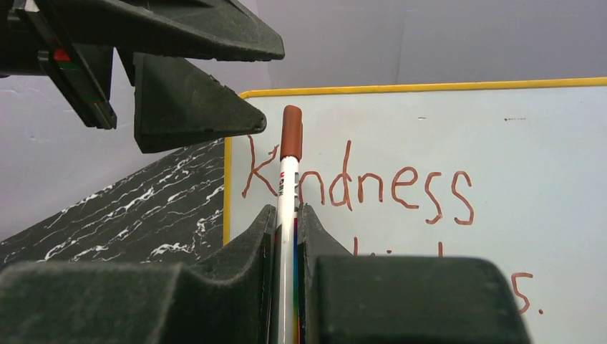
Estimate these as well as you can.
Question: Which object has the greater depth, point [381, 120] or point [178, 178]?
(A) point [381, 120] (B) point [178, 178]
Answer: (B)

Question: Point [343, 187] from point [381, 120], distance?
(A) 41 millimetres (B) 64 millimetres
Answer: (B)

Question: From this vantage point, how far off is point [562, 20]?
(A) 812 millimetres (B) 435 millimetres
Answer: (B)

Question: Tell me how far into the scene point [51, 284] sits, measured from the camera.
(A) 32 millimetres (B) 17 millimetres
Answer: (A)

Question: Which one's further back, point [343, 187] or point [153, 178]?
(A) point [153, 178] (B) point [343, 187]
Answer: (A)

